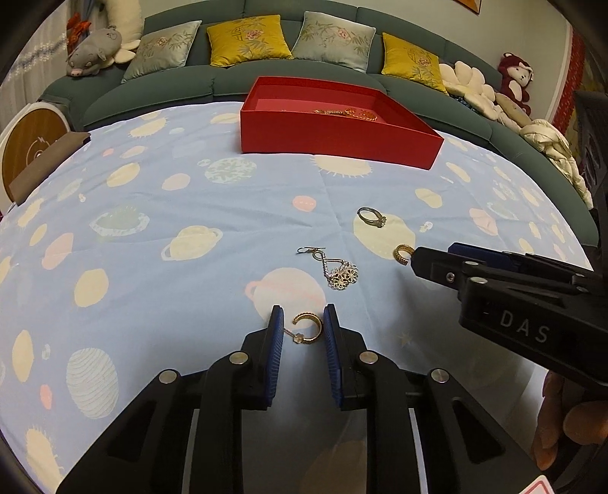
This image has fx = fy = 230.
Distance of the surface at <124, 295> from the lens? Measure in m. 0.12 m
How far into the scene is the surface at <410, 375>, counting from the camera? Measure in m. 0.07 m
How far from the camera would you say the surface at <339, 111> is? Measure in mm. 341 mm
